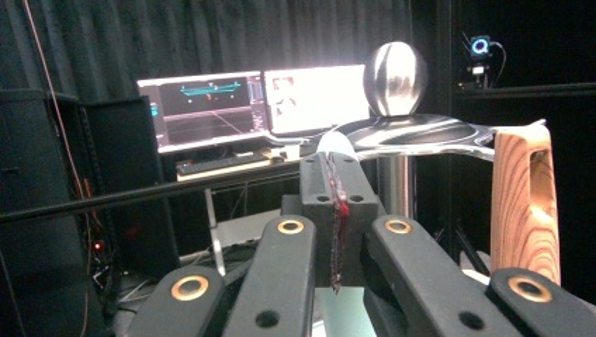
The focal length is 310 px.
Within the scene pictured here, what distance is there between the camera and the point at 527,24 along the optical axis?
1.19 metres

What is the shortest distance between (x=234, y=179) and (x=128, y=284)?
1.32 meters

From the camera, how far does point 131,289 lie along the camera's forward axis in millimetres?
1827

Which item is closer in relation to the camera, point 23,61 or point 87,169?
point 23,61

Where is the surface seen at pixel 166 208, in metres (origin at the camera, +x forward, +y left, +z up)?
(1.528, 0.660, -0.199)

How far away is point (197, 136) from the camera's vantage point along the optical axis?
60.11 inches

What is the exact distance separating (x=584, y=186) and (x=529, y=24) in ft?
2.12

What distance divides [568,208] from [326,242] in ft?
4.70

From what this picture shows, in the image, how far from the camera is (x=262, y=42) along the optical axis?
197.8 cm

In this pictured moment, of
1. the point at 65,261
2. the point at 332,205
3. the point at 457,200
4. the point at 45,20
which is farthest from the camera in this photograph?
the point at 45,20

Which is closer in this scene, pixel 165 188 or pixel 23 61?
pixel 165 188

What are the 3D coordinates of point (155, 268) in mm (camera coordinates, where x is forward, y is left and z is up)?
(1729, 812, -570)

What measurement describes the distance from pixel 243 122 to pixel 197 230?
89.6 cm

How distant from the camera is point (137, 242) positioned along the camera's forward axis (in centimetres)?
175.6

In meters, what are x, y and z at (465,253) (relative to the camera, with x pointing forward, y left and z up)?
(1.255, -0.695, -0.350)

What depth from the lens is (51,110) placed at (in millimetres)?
1188

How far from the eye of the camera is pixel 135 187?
1.61 m

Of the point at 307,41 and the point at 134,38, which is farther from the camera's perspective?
the point at 307,41

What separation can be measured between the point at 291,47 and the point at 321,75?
47.8 cm

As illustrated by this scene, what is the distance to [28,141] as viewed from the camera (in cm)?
114.8

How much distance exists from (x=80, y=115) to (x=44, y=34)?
1.392 feet

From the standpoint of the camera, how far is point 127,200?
983 mm

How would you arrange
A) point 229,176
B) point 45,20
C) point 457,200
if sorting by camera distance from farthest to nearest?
point 45,20
point 457,200
point 229,176
